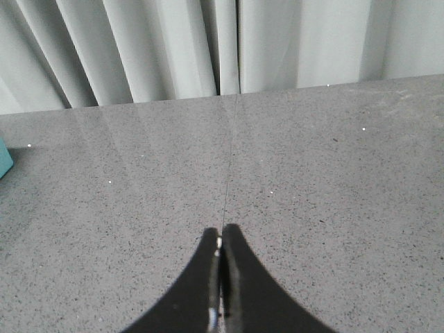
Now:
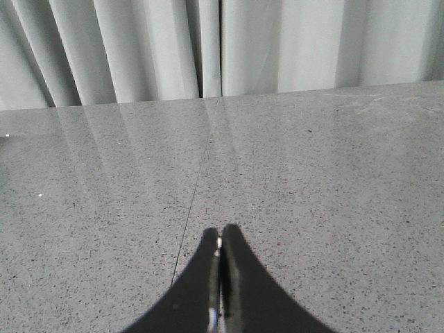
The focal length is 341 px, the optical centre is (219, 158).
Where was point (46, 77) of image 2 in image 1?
[59, 77]
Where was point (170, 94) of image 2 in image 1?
[187, 92]
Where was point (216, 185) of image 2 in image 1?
[244, 209]
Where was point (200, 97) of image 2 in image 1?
[217, 95]
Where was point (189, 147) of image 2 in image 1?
[211, 160]
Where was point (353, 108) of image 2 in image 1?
[379, 109]
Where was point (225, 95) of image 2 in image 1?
[244, 92]
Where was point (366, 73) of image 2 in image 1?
[392, 64]
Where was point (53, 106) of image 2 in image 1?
[69, 107]
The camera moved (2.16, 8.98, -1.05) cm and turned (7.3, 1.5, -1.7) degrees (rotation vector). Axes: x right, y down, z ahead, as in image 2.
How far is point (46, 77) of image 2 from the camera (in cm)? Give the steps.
Match in image 1: (59, 77)
Lens distortion: small
Without the rotation = (59, 77) rotated by (-7.3, -1.5, 1.7) degrees = (54, 116)
Shift in y = 116 - 77 = 39 px
Pixels from centre = 116 - 158 = -42 px
Depth = (focal length · move down - pixels from centre · move ahead) / shift = (341 · 8.98 - (-42) · (-1.05)) / 39 = (3062.18 - 44.1) / 39 = 3018.08 / 39 = 77.4 cm
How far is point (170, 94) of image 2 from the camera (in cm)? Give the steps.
Match in image 1: (187, 92)
Lens distortion: small
Without the rotation = (187, 92) rotated by (-7.3, -1.5, 1.7) degrees = (180, 135)
Shift in y = 135 - 94 = 41 px
Pixels from centre = 135 - 158 = -23 px
Depth = (focal length · move down - pixels from centre · move ahead) / shift = (341 · 8.98 - (-23) · (-1.05)) / 41 = (3062.18 - 24.15) / 41 = 3038.03 / 41 = 74.1 cm
